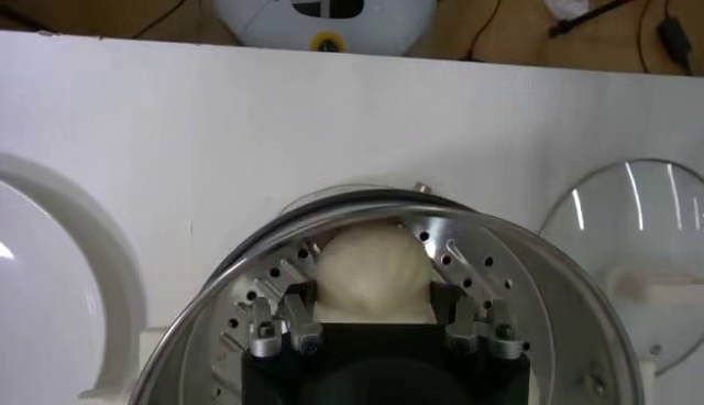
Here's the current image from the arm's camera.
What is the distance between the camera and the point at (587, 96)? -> About 43 centimetres.
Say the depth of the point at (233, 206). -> About 38 centimetres.
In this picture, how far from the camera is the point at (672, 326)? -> About 48 centimetres.
